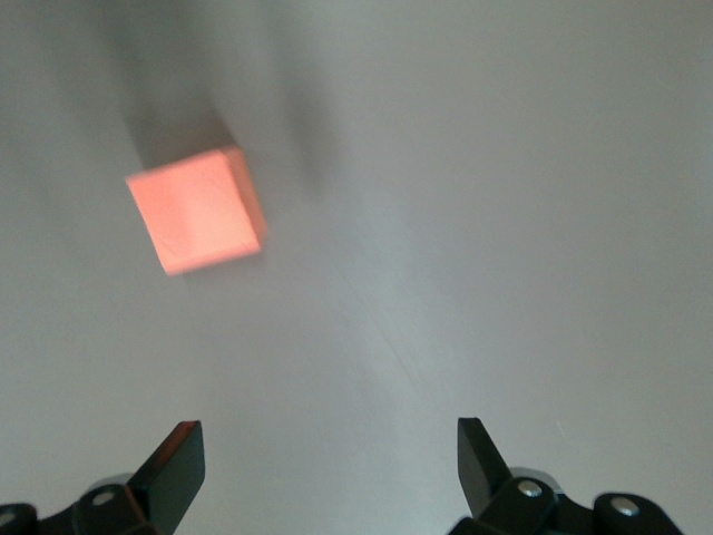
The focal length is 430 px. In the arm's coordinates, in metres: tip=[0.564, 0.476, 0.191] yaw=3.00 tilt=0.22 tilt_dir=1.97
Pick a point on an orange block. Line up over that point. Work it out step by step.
Orange block: pixel (198, 208)
Spot straight below the gripper: (316, 273)
Offset right in the image ~ -0.072 m
Offset up in the image ~ 0.064 m
Image right, in the arm's axes = (cos(yaw), sin(yaw)) = (cos(3.00), sin(3.00)) = (-0.990, 0.141)
Image up, in the arm's axes = (-sin(yaw), cos(yaw)) = (-0.141, -0.990)
Move = offset right * image right + offset up * image up = -0.072 * (-0.990, 0.141) + 0.064 * (-0.141, -0.990) = (0.062, -0.074) m
Goal = tip + move = (0.564, 0.476) + (0.062, -0.074) = (0.626, 0.402) m
Distance to move = sqrt(0.062**2 + (-0.074)**2) = 0.097 m
Lined up before moving (within 0.02 m)? 0.097 >= 0.02, so no
